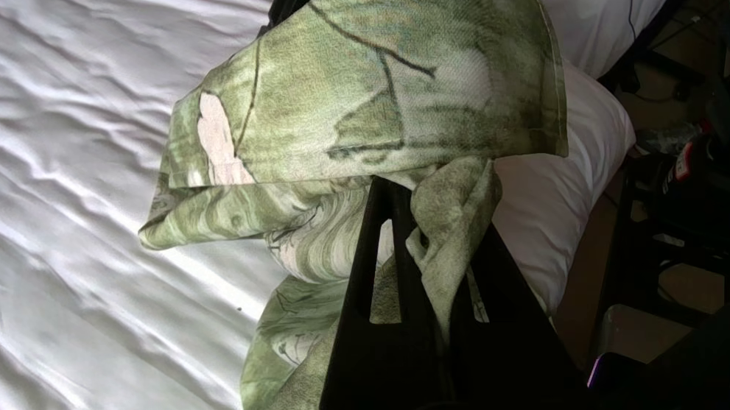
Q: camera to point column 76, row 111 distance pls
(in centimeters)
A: 48.7cm.
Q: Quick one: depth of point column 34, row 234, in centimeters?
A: 41.7cm.
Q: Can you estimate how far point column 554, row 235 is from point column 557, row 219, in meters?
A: 0.022m.
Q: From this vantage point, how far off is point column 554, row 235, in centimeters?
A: 52.5cm.
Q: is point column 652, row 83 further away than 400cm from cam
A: No.
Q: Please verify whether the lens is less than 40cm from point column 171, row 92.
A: No.
